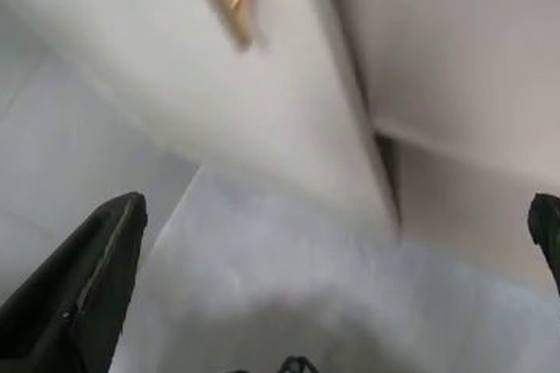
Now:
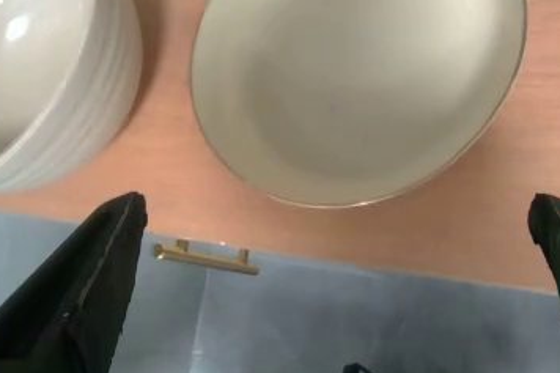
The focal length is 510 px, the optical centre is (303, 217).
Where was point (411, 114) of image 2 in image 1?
out of view
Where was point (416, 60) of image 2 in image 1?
out of view
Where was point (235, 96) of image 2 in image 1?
out of view
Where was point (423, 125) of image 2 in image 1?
out of view
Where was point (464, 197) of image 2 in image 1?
out of view
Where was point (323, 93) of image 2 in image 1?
out of view
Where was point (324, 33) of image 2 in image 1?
out of view
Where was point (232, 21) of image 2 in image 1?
out of view
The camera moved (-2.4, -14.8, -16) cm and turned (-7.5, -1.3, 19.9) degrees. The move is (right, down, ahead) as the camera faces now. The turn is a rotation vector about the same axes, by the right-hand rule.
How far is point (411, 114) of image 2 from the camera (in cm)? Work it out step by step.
In image 1: out of view, so can't triangulate
Depth by eye ≈ 21.0 cm
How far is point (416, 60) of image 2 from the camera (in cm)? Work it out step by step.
In image 1: out of view, so can't triangulate
Depth by eye ≈ 21.6 cm
